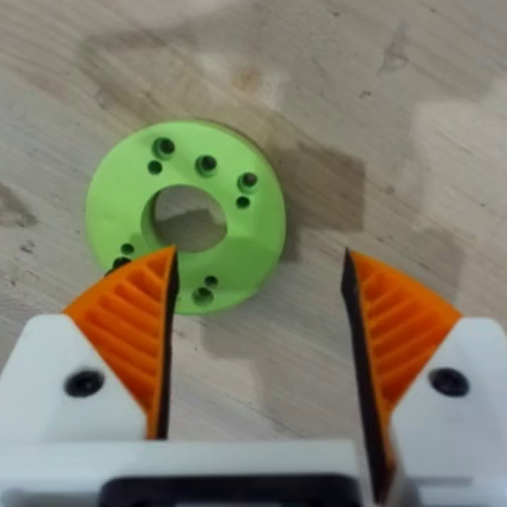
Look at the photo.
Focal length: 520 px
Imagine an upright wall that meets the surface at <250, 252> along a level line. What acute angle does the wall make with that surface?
88°.

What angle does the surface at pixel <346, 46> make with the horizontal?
0°.

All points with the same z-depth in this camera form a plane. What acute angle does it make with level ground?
20°.

